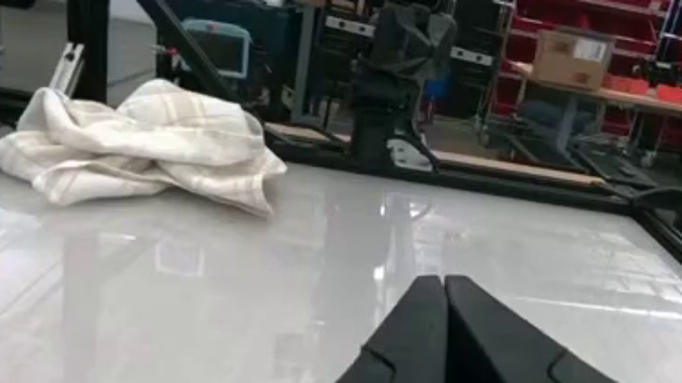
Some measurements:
Operator: Let me know the depth of the point at (461, 158). Answer in a sentence.
Robot: The z-distance from the camera to the point at (461, 158) is 82.0cm.
Operator: Give the depth of the point at (677, 338) relative to the camera. Answer in a sentence.
Robot: The point at (677, 338) sits 46.1cm from the camera.
Operator: the camera and the point at (19, 367) less than 68cm apart? Return a boolean.
Robot: true
